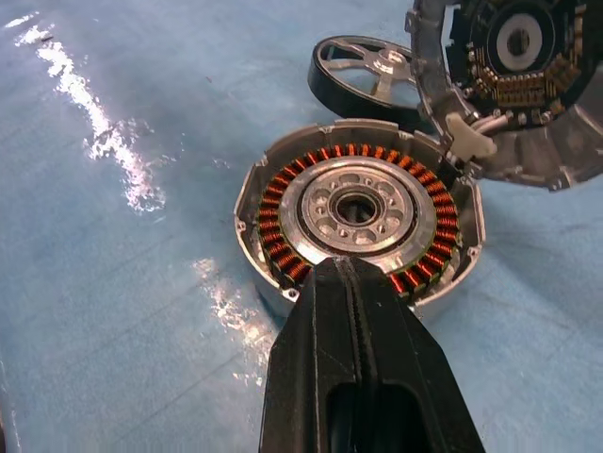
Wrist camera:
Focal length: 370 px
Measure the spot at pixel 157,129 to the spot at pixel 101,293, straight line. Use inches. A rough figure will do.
4

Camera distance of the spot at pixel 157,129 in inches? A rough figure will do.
9

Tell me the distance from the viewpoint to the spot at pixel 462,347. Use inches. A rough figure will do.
6

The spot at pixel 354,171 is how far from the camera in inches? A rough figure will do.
6

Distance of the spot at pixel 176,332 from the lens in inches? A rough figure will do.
6

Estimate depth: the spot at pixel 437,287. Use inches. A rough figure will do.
5

